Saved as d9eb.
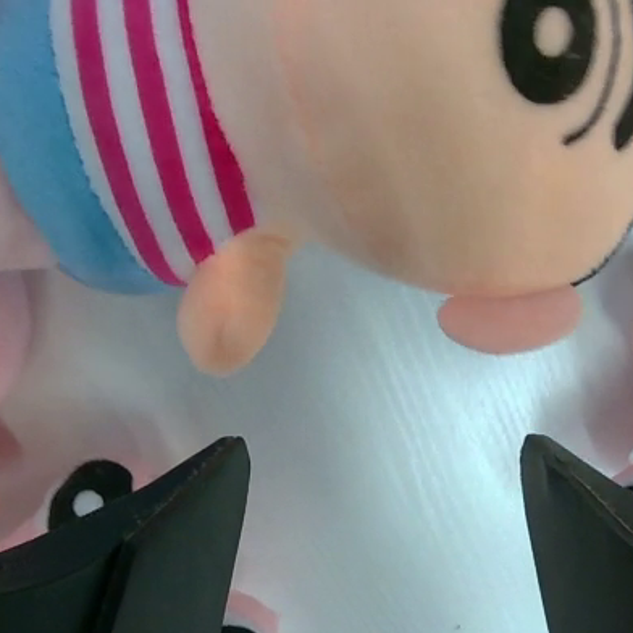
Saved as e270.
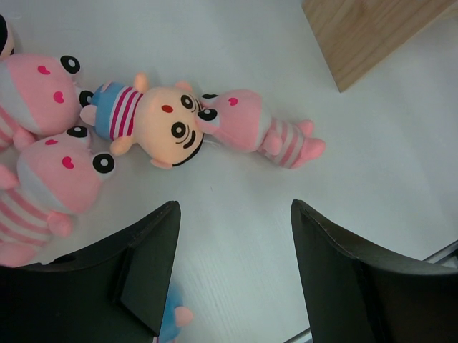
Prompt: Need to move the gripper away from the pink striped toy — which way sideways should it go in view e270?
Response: Right

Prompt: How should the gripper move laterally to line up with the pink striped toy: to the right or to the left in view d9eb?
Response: Right

